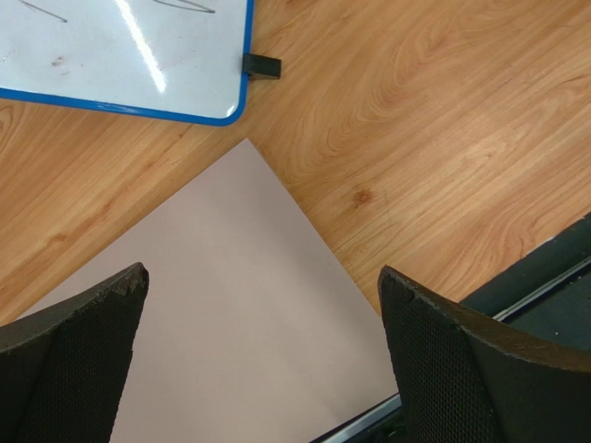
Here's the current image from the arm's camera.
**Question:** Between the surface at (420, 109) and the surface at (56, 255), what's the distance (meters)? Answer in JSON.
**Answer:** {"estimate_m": 0.34}

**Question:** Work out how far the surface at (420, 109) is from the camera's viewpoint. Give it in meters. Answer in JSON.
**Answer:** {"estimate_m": 0.32}

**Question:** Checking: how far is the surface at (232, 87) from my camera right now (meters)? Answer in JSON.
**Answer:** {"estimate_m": 0.29}

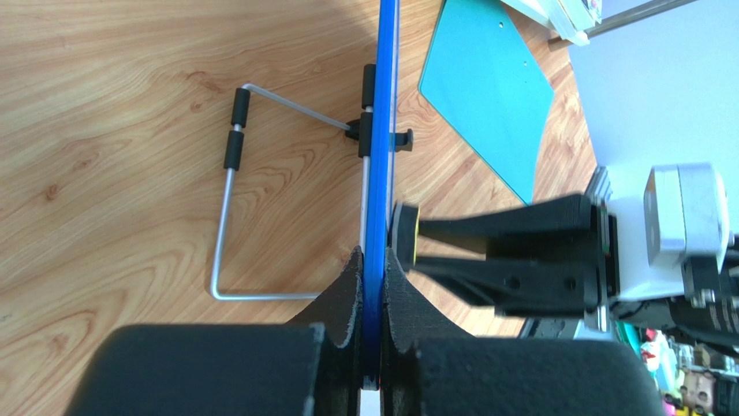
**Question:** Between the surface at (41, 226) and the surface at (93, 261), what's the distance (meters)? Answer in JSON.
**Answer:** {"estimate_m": 0.03}

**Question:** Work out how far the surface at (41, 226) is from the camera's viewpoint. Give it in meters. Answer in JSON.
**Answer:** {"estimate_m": 0.19}

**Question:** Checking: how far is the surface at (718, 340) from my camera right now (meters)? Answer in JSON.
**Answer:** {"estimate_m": 0.21}

